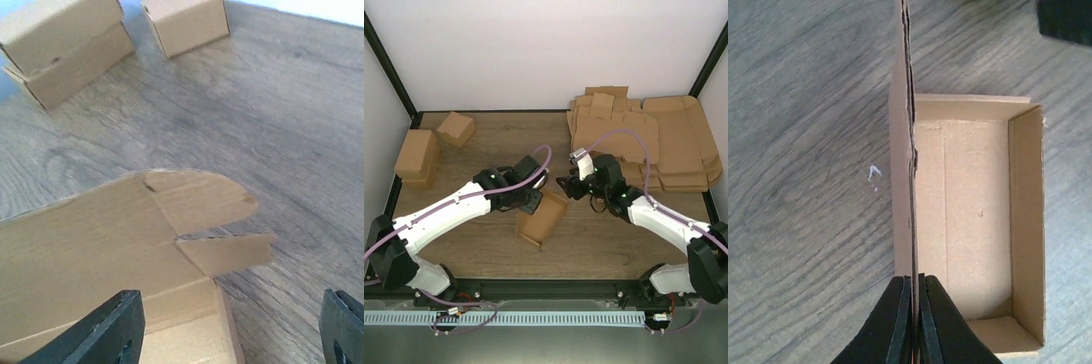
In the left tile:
* **the lid at (x=75, y=253) depth along approach from fingertips:** 4 centimetres
* **lateral gap from the fingertips to the lid at (x=75, y=253):** 7 centimetres to the left
